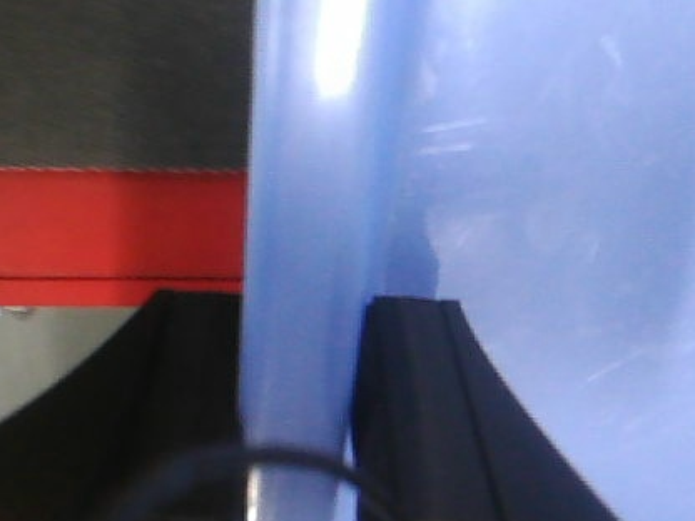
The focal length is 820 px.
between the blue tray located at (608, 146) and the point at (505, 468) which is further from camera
the blue tray located at (608, 146)
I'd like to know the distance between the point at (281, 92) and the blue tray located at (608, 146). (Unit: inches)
about 2.8 in
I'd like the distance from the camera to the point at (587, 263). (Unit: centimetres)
about 14.9 cm
